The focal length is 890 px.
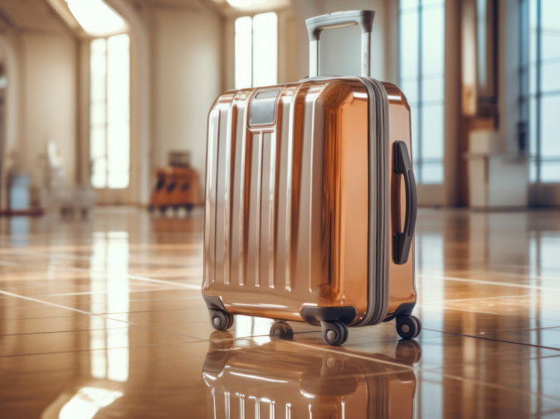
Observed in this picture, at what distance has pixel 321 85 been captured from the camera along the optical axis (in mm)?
2068

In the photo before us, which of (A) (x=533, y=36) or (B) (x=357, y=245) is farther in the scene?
(A) (x=533, y=36)

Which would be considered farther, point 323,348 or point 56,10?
point 56,10

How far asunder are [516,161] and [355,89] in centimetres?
1871

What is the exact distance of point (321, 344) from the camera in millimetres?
2010

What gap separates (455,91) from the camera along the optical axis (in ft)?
73.3

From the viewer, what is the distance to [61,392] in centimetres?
144

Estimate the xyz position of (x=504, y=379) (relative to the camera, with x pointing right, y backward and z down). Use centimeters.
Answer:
(40, -158, 30)

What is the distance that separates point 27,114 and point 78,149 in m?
2.40

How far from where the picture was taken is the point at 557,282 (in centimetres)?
354

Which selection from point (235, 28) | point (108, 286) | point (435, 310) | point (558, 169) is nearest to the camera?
point (435, 310)

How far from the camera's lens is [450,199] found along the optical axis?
22.8m

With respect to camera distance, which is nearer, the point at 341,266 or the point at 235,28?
the point at 341,266

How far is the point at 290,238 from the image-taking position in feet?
6.77

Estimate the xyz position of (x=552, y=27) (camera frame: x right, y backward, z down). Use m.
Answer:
(6.40, -21.00, -4.27)

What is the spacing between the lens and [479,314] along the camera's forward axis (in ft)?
8.40

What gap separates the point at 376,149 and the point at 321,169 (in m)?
0.14

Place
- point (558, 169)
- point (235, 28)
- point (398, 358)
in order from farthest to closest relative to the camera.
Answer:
point (235, 28), point (558, 169), point (398, 358)

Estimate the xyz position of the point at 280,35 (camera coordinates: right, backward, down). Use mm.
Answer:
(-1, -25058, -4936)

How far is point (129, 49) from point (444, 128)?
34.7 feet

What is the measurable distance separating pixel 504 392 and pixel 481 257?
12.1ft

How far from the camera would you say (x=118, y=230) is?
31.3 ft

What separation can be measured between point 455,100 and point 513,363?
2124 cm
